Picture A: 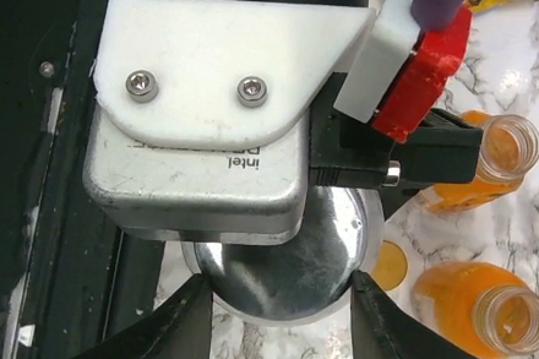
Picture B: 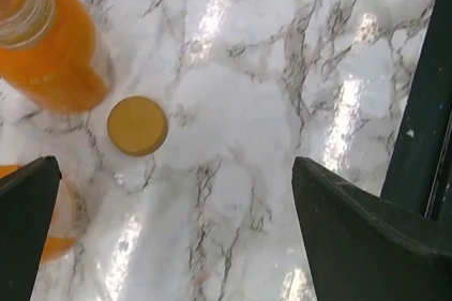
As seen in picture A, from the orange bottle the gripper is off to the left.
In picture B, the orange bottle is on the left.
